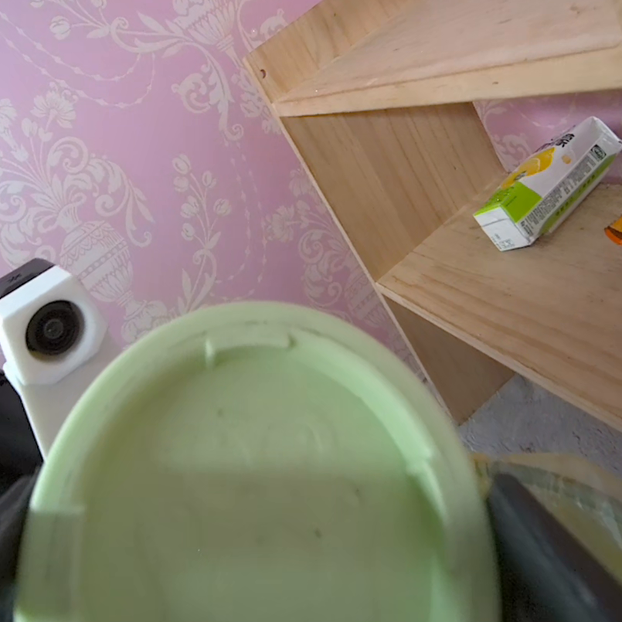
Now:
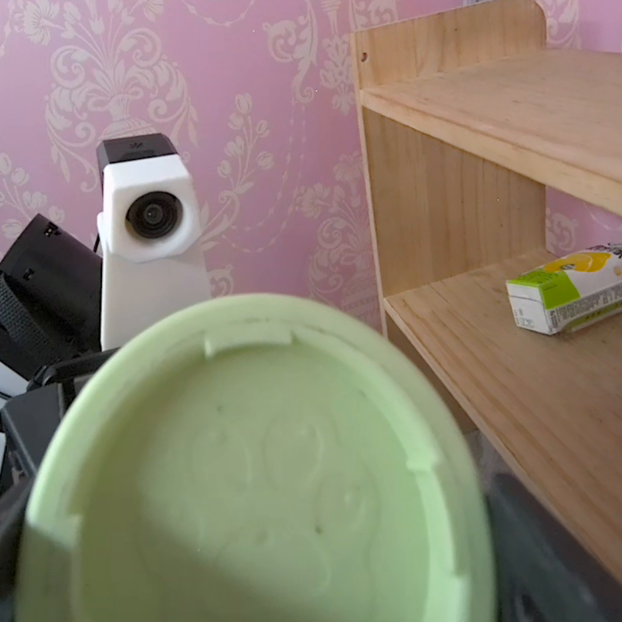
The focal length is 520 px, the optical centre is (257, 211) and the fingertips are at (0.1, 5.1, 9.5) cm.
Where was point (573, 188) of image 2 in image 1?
[450, 96]
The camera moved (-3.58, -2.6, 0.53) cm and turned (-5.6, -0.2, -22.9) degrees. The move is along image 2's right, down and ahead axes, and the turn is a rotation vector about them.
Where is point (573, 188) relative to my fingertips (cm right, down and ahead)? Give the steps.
Same point in image 1: (450, 96)
Lens distortion: small
Without the rotation = (450, 96) rotated by (5.6, 0.2, 22.9) degrees = (496, 130)
Parallax in x = 496 - 573 = -77 px
Pixels from centre = 496 - 257 = 239 px
Depth = (focal length · move right - pixels from centre · move ahead) / parallax = (520 · (-3.58) - 239 · 0.53) / (-77) = (-1861.6 - 126.67) / (-77) = -1988.27 / (-77) = 25.8 cm
Right of the camera = (x - centre x) · depth / focal length = (573 - 257) · 25.8 / 520 = 15.7 cm
Down from the camera = (y - centre y) · depth / focal length = (188 - 211) · 25.8 / 520 = -1.1 cm
From the fingertips = (right, down, depth) - fingertips = (15.7, -1.1, 25.8) - (0.1, 5.1, 9.5) = (15.6, -6.2, 16.3) cm
Between the fingers? no
